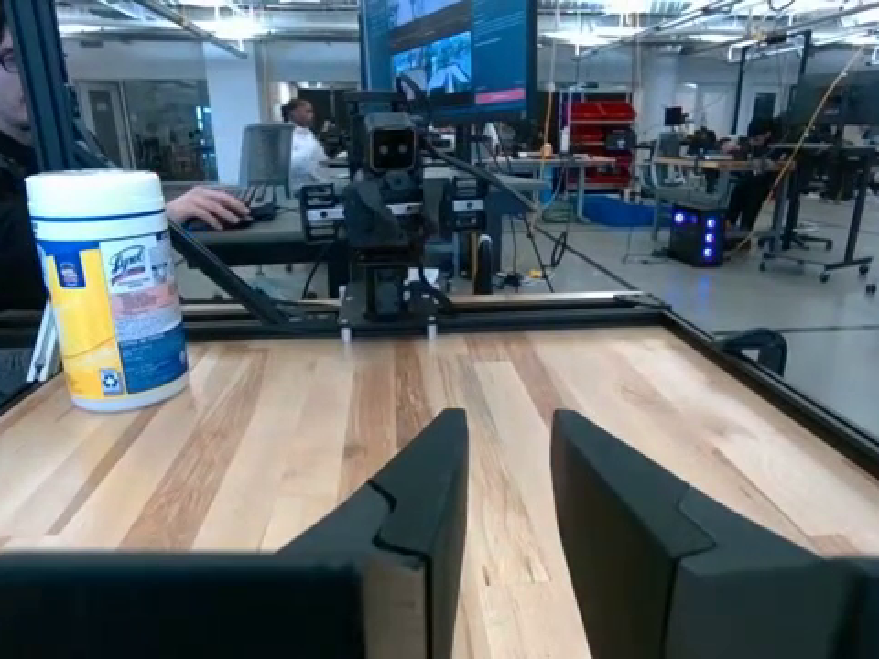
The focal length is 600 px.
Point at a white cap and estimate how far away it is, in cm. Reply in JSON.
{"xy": [83, 193], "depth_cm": 49.2}
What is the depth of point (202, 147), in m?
4.833
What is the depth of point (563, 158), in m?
5.335
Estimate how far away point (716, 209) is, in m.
4.972
